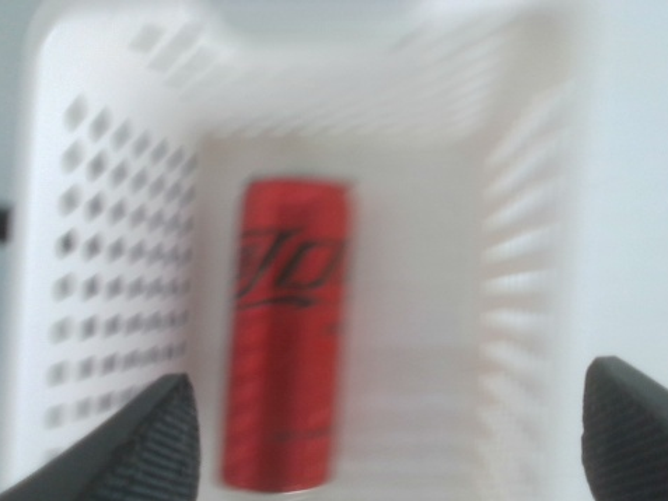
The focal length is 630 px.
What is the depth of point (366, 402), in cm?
32.6
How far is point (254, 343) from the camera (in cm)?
27.6
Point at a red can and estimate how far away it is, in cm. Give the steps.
Position in the image: (293, 258)
Edges: (233, 331), (339, 339)
Size in the image = sqrt((339 - 233)**2 + (339 - 331)**2) = 106 px
Actual size ~ 4.7 cm
Depth = focal length * actual size / size in the image = 630 * 4.7 / 106 = 27.9 cm
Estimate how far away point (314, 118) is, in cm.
31.5
